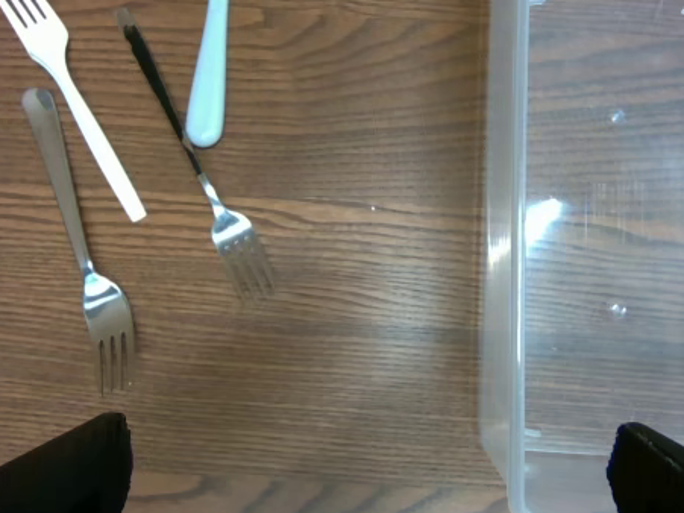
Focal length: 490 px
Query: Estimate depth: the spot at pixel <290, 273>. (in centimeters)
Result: 29.2
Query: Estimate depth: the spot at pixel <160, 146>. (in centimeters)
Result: 30.5
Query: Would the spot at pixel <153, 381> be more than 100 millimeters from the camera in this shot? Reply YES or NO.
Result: YES
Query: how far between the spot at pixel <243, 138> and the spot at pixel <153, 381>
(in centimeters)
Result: 15.1
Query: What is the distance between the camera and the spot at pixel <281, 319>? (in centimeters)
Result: 28.9
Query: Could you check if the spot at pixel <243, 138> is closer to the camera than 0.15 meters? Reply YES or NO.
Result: NO
